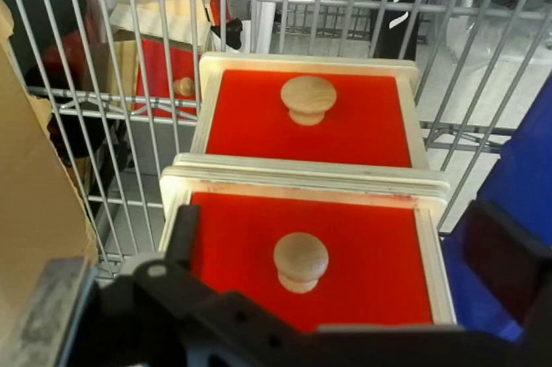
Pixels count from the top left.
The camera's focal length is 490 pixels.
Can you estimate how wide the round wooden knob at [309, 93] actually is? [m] 0.031 m or so.
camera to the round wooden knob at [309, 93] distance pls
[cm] Its depth is about 28.9 cm.
